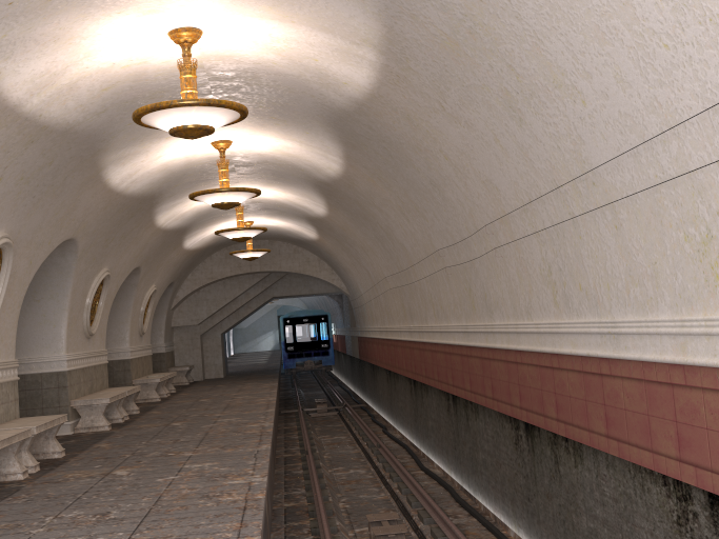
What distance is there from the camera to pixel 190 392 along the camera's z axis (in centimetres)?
2291

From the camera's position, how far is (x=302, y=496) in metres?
13.3

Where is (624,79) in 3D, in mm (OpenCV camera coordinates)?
(1390, -997, 4909)

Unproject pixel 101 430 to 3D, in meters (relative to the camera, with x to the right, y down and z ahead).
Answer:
(-4.00, 2.49, 14.45)

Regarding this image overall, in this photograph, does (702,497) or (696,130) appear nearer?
(696,130)

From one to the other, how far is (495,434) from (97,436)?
6.18m

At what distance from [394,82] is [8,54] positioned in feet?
10.5

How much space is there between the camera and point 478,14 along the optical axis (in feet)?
19.2

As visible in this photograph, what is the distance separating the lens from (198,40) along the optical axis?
8.41 metres

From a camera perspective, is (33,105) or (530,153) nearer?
(530,153)

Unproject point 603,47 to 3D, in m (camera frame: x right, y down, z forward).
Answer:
(1.28, -1.16, 4.90)

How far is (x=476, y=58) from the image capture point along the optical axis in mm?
6440

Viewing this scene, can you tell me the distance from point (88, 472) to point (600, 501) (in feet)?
17.8

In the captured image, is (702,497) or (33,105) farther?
(33,105)

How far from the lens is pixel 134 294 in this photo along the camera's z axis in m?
20.1

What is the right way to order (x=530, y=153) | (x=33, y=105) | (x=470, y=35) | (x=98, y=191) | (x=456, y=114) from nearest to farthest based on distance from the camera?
1. (x=470, y=35)
2. (x=530, y=153)
3. (x=456, y=114)
4. (x=33, y=105)
5. (x=98, y=191)

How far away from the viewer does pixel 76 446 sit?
40.9 ft

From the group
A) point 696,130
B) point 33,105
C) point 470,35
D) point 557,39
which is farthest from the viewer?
point 33,105

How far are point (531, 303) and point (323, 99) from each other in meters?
3.27

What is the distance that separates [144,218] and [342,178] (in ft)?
14.0

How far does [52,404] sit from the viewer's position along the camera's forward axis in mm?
14306

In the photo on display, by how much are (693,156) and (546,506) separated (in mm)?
4961

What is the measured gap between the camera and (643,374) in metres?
5.85
